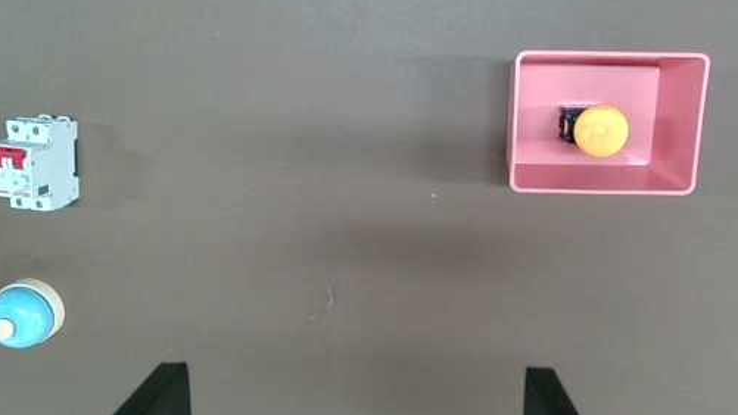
(1) Which is nearest the camera out of the yellow cap and the pink box? Reply in plain English.
Solution: Pretty sure it's the yellow cap.
(2) Quick check: width of the yellow cap? Reply in plain English.
Solution: I'd put it at 1.6 in.
